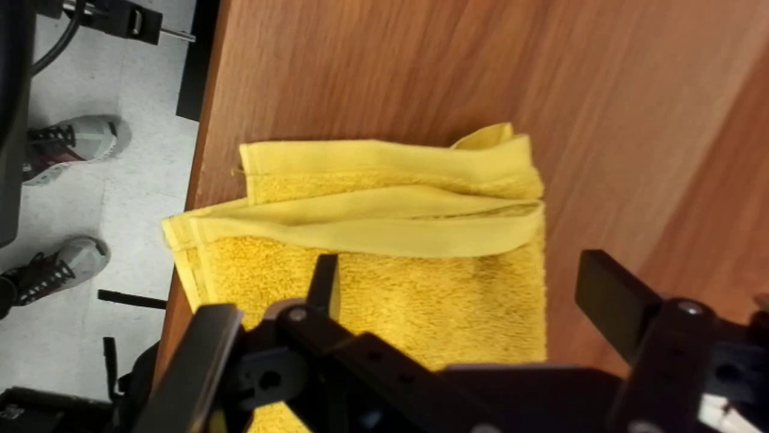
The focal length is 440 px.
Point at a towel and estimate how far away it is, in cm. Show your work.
Location: (425, 214)
Edges: (177, 267), (543, 241)
Span in pixels = √((543 − 177)² + (267 − 241)²) = 367 px
True span ≈ 17.1 cm
Depth = focal length × true span ÷ span in pixels = 440 × 17.1 ÷ 367 = 20.5 cm
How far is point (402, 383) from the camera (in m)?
0.083
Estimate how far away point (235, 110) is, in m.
0.202
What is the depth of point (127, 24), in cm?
27.8
